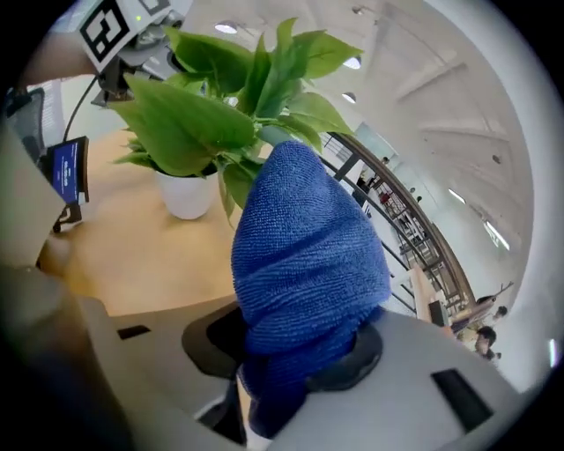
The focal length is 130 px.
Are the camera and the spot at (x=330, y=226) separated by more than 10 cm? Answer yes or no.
No.
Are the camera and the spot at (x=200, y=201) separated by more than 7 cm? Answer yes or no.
Yes.
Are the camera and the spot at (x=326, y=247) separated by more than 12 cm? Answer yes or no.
No.
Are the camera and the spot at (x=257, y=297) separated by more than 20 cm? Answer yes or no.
No.
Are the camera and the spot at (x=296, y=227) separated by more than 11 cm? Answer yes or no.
No.
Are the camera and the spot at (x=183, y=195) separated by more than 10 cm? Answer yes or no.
Yes.
